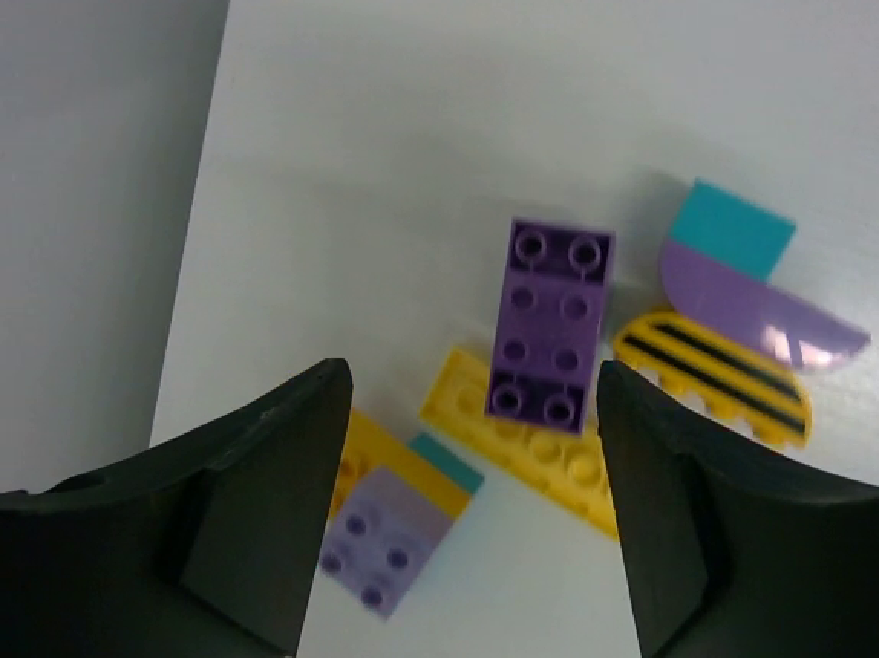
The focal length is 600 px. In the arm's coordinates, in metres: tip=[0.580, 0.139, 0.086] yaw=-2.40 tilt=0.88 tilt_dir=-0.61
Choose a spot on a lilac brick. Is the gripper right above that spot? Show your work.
Lilac brick: at (386, 533)
Going straight down, the gripper lands at: (506, 353)
Offset right in the image ≈ -0.033 m
Offset up in the image ≈ -0.052 m
Image right, in the arm's axes = (cos(yaw), sin(yaw)) = (cos(-2.40), sin(-2.40)) = (-0.737, -0.675)
Image up, in the arm's axes = (-sin(yaw), cos(yaw)) = (0.675, -0.737)
Move = offset right * image right + offset up * image up = -0.033 * (-0.737, -0.675) + (-0.052) * (0.675, -0.737) = (-0.011, 0.061) m
Goal = tip + move = (0.580, 0.139) + (-0.011, 0.061) = (0.569, 0.200) m
Length of the move = sqrt((-0.011)^2 + 0.061^2) = 0.062 m
Lined up (within 0.02 m)? 0.062 >= 0.02, so no
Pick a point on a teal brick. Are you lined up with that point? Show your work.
Teal brick: at (720, 224)
Going straight down, the gripper lands at: (506, 353)
Offset right in the image ≈ 0.063 m
Offset up in the image ≈ 0.039 m
Image right, in the arm's axes = (cos(yaw), sin(yaw)) = (cos(-2.40), sin(-2.40)) = (-0.737, -0.675)
Image up, in the arm's axes = (-sin(yaw), cos(yaw)) = (0.675, -0.737)
Move = offset right * image right + offset up * image up = 0.063 * (-0.737, -0.675) + 0.039 * (0.675, -0.737) = (-0.020, -0.071) m
Goal = tip + move = (0.580, 0.139) + (-0.020, -0.071) = (0.560, 0.068) m
Length of the move = sqrt((-0.020)^2 + (-0.071)^2) = 0.074 m
Lined up (within 0.02 m)? 0.074 >= 0.02, so no
